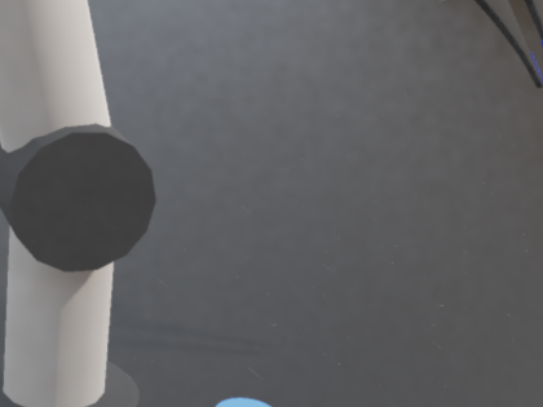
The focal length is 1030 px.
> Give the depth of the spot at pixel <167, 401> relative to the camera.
31.0 inches
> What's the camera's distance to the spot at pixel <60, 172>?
24.2 inches
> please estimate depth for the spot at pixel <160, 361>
33.4 inches
